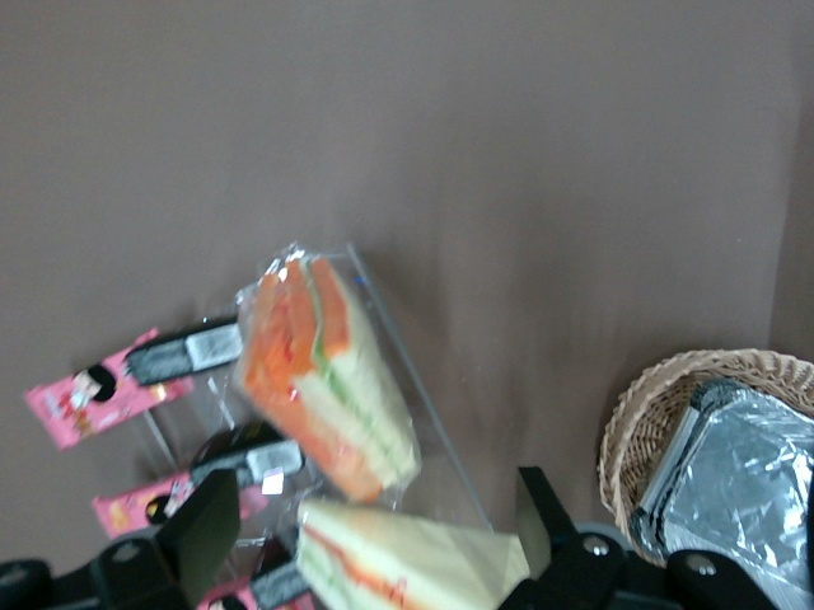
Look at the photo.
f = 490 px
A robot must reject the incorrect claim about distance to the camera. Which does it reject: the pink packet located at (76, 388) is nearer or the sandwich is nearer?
the pink packet is nearer
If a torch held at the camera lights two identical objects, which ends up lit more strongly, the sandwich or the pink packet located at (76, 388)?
the sandwich
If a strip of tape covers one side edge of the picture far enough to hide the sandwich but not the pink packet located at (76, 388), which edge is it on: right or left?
right
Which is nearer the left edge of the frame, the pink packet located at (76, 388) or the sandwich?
the pink packet
